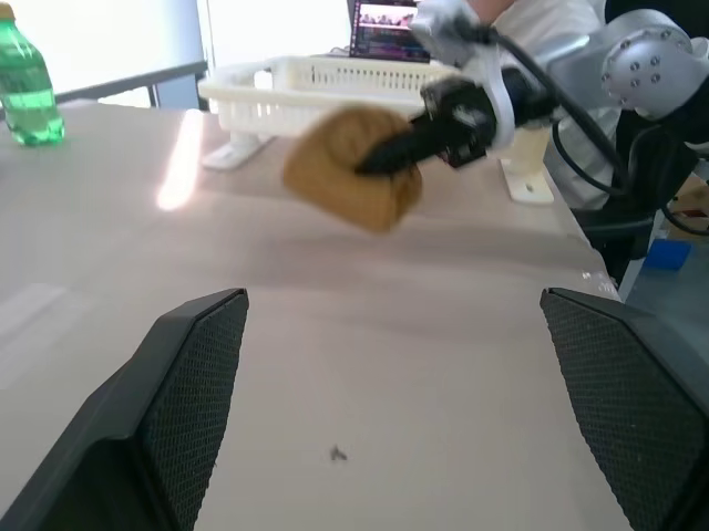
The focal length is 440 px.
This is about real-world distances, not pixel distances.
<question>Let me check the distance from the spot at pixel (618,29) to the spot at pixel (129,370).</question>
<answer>38.0 cm</answer>
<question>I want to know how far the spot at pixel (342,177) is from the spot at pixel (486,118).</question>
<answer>10.9 cm</answer>
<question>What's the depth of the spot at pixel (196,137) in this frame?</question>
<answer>60.5 cm</answer>
